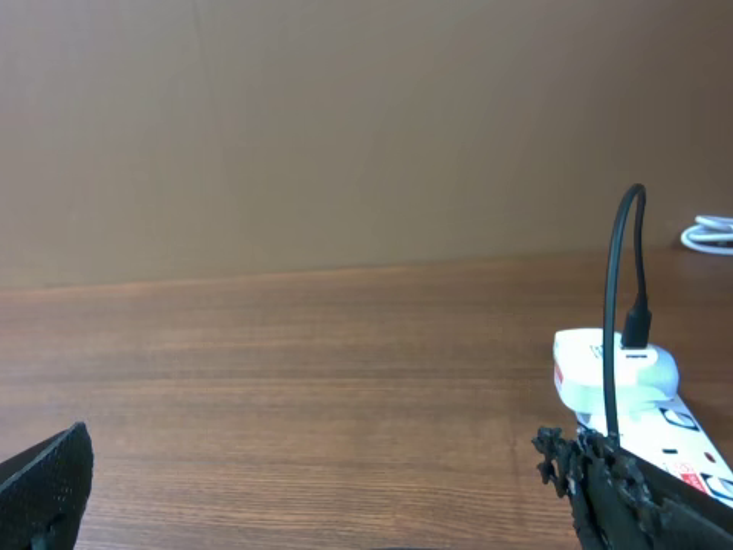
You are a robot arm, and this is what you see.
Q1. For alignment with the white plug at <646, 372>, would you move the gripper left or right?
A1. right

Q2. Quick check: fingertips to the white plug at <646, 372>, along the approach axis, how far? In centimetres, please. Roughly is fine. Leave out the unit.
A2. 19

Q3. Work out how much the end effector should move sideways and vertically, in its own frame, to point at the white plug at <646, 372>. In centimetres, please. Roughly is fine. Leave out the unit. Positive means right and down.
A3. 20, 11

